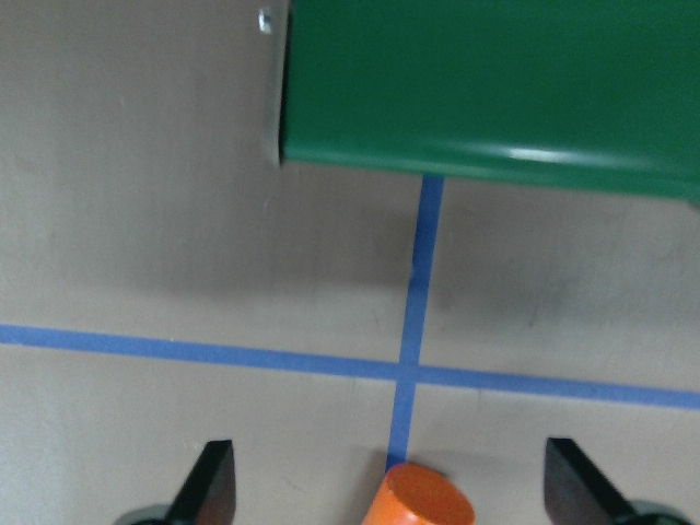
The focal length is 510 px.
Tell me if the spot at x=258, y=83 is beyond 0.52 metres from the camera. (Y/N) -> N.
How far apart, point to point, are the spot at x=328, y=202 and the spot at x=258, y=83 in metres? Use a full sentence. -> The distance separating the spot at x=328, y=202 and the spot at x=258, y=83 is roughly 0.061 metres.
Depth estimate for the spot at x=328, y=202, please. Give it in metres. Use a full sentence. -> The spot at x=328, y=202 sits 0.237 metres from the camera.
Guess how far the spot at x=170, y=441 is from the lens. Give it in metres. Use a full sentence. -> The distance from the camera to the spot at x=170, y=441 comes out to 0.260 metres.
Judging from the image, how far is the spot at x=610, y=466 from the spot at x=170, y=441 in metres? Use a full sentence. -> The spot at x=170, y=441 lies at a distance from the spot at x=610, y=466 of about 0.232 metres.
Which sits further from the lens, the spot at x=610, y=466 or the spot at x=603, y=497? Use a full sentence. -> Between the spot at x=603, y=497 and the spot at x=610, y=466, the more distant from the lens is the spot at x=610, y=466.
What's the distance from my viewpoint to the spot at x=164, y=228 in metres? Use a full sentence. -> The spot at x=164, y=228 appears at a camera distance of 0.238 metres.
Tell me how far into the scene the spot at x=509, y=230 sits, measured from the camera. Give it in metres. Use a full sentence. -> The scene depth at the spot at x=509, y=230 is 0.240 metres.
